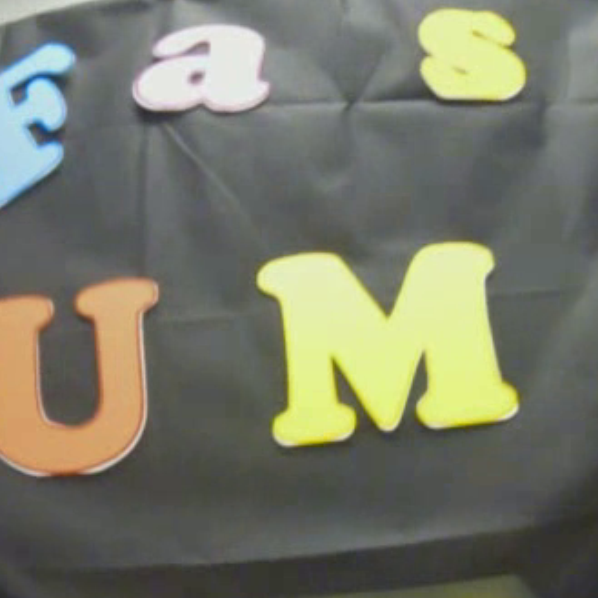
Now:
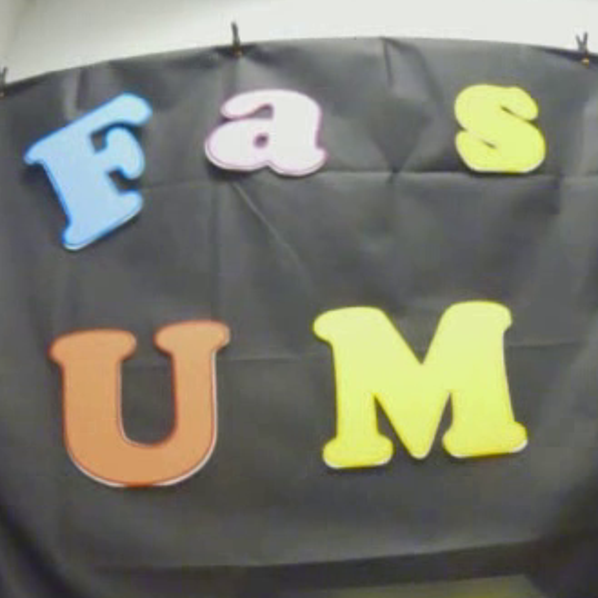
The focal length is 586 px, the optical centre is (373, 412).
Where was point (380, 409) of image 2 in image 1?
[340, 374]
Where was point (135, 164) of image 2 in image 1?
[56, 114]
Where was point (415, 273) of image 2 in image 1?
[376, 213]
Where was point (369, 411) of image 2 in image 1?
[327, 376]
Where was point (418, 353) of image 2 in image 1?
[384, 305]
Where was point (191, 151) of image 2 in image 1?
[118, 96]
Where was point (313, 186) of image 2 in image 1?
[255, 122]
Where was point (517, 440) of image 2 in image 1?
[505, 406]
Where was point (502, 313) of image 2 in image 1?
[482, 256]
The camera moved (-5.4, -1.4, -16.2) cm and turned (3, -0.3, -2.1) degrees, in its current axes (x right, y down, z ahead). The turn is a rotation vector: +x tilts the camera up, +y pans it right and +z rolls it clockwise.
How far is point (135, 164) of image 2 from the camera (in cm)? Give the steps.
Match in image 1: (56, 114)
Lens distortion: too large to triangulate
Depth by eye ≈ 93.3 cm
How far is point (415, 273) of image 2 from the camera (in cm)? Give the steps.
Match in image 1: (376, 213)
Lens distortion: too large to triangulate
Depth by eye ≈ 100.3 cm
